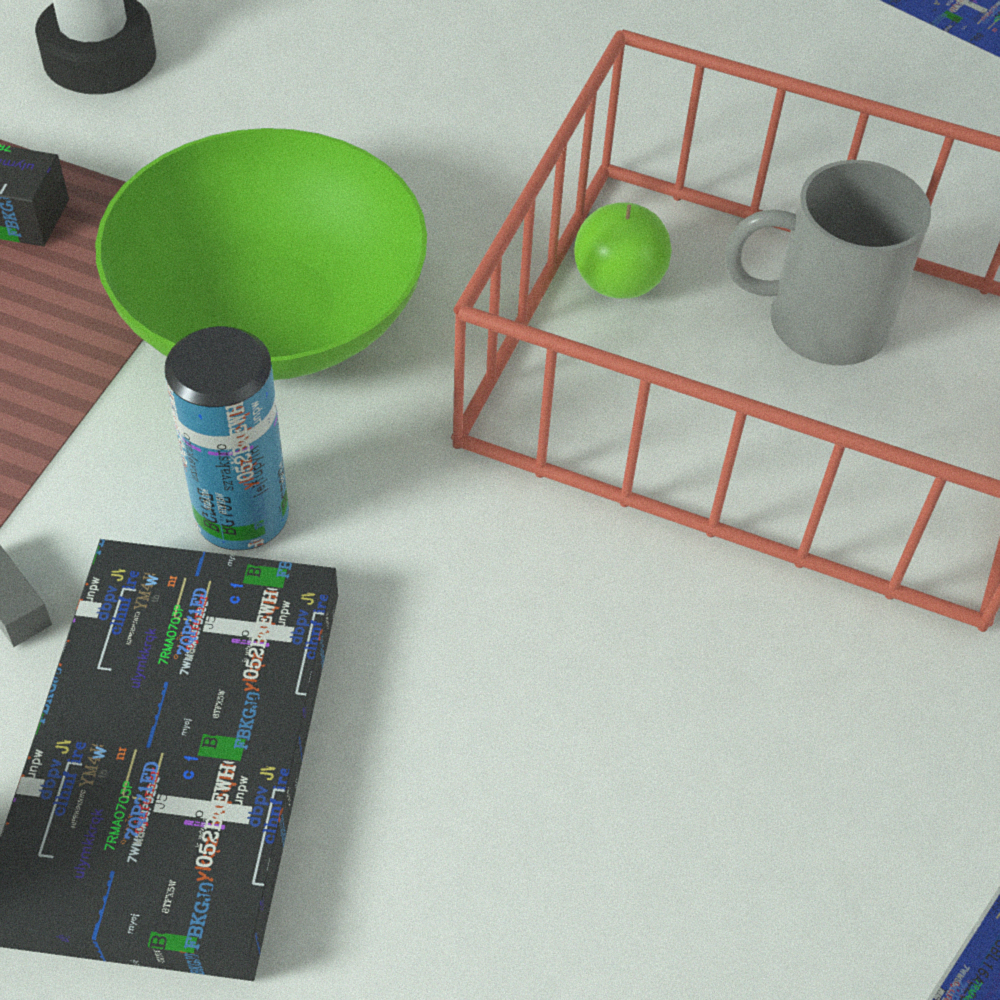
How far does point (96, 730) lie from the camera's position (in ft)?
2.54

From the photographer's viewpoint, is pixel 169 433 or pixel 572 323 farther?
pixel 572 323

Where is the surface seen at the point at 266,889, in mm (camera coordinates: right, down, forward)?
(-110, 183, 737)

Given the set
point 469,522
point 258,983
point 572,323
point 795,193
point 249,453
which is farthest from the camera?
point 795,193

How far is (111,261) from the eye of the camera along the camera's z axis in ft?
3.09

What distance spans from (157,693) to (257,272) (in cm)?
31.8

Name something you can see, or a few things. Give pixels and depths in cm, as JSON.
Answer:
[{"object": "bowl", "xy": [264, 245], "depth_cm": 100.7}, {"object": "mug", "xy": [835, 276], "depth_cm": 91.8}]

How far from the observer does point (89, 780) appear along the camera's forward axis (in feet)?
2.49

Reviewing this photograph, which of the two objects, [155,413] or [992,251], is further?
[992,251]

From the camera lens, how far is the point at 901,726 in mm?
828

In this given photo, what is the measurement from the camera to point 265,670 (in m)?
0.80

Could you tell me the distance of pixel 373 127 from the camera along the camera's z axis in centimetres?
108.9

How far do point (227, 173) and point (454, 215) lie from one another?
150 mm

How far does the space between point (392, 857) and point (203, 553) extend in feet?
0.63

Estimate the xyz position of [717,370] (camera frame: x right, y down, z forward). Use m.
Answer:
(0.134, -0.080, 0.969)

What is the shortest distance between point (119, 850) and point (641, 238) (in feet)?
1.56

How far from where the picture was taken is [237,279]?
991 millimetres

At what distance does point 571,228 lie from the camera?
102.4 cm
